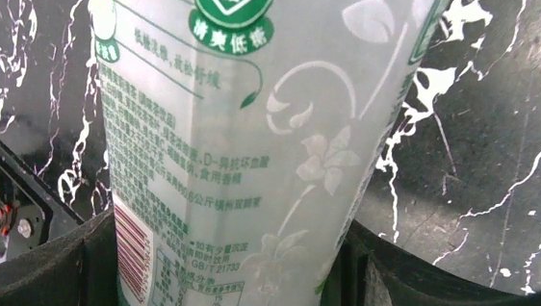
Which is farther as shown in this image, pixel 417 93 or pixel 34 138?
pixel 34 138

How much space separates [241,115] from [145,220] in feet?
0.11

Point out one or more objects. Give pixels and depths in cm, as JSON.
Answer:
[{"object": "bottle", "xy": [251, 120], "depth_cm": 6.3}]

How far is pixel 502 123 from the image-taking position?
7.96 inches

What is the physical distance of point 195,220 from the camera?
0.07m

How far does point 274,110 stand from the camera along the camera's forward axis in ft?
0.20

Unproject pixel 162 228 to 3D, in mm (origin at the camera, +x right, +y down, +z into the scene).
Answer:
(-21, 14, 79)

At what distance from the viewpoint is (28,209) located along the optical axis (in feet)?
1.34

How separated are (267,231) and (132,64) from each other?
3.7cm

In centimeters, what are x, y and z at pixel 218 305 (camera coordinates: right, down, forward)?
(-1.1, 3.2, 8.7)

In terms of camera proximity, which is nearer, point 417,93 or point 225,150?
point 225,150

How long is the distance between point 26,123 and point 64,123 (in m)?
0.06

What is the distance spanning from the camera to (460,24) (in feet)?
0.67

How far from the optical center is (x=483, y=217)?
0.21m

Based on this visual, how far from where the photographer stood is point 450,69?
210 mm

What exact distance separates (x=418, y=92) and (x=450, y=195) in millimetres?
55

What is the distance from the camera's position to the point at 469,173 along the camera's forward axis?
21.2 centimetres

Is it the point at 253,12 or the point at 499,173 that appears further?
the point at 499,173
